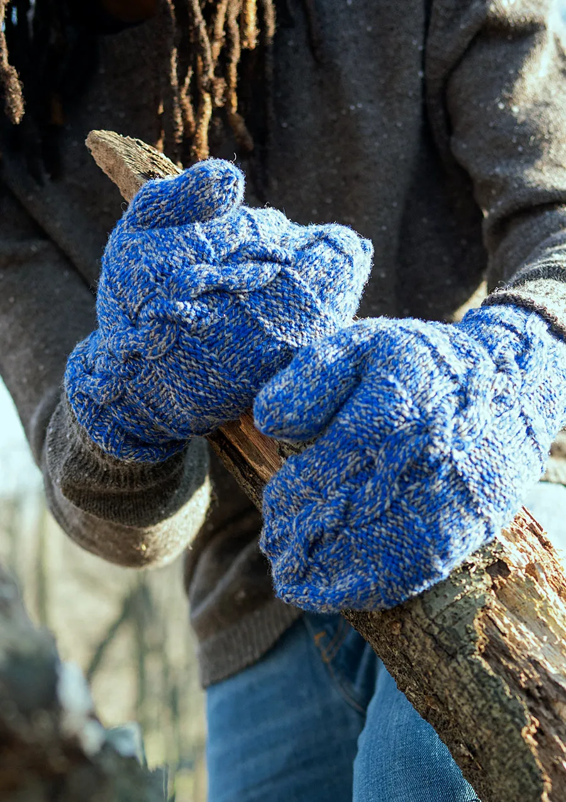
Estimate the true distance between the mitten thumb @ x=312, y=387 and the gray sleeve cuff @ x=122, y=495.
As the crow flies, the mitten thumb @ x=312, y=387 to the gray sleeve cuff @ x=122, y=495 is 20.8 centimetres.

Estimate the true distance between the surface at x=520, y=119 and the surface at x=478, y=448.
As the crow flies, the surface at x=520, y=119 to the surface at x=478, y=448 is 29.6 centimetres.

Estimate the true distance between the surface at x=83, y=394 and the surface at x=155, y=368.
As the crow flies, the surface at x=83, y=394 to the surface at x=155, y=368 is 5.1 centimetres.

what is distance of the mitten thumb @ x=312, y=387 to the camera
The distance between the lens and the mitten thumb @ x=312, y=387 is 44.3 centimetres.

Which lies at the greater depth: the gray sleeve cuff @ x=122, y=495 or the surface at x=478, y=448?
For the gray sleeve cuff @ x=122, y=495 versus the surface at x=478, y=448, the deeper object is the gray sleeve cuff @ x=122, y=495.

